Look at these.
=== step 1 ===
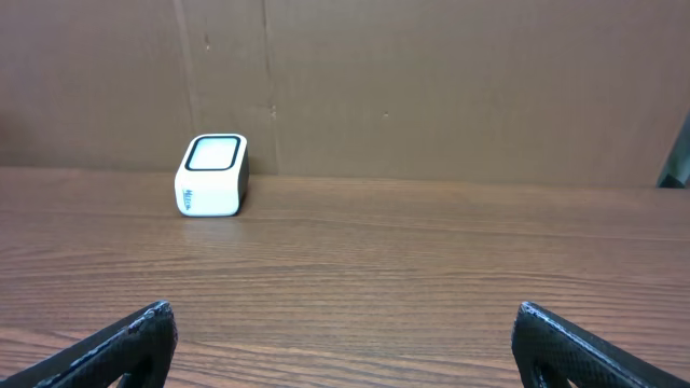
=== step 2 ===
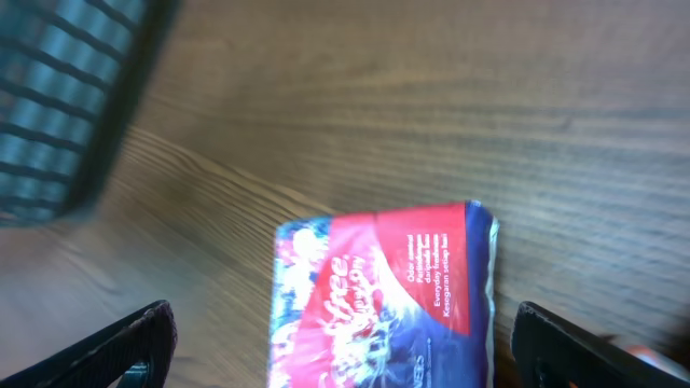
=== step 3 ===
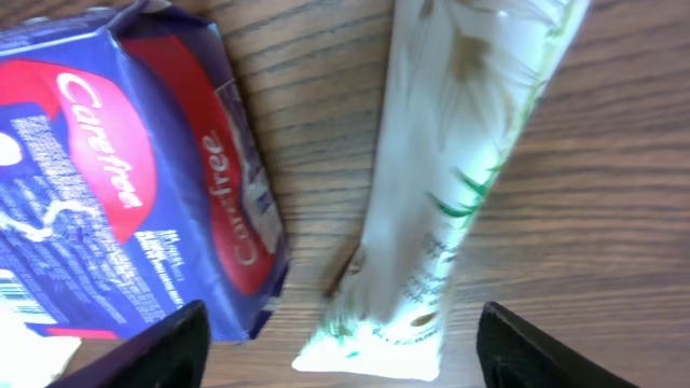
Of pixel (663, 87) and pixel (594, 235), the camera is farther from pixel (594, 235).
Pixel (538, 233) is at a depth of 16 centimeters.
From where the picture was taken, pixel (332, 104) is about 14 centimeters away.
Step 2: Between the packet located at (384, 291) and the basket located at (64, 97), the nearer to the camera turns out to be the packet.
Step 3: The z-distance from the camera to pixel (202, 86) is 12 centimeters.
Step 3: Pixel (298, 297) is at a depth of 20 centimeters.
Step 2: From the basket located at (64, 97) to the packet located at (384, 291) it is 37 centimeters.
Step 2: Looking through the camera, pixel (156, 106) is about 40 centimeters away.
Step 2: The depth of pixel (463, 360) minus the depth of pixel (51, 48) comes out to -17 centimeters.
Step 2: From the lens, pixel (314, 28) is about 32 centimeters away.
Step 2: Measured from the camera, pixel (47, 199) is 36 centimeters away.
